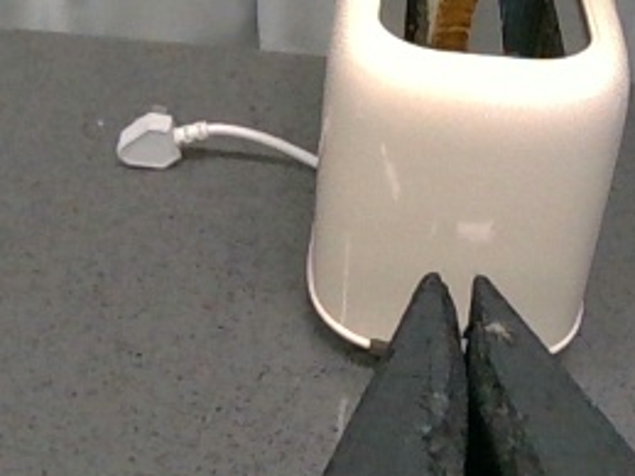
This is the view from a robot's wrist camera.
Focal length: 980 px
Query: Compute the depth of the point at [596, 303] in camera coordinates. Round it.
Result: The point at [596, 303] sits about 52 cm away.
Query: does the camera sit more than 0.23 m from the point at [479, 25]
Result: yep
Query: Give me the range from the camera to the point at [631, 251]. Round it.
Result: The point at [631, 251] sits about 55 cm away.
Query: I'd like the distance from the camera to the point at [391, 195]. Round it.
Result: Somewhere near 41 cm.
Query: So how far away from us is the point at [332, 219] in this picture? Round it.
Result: About 44 cm.
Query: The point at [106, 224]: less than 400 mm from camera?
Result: nope
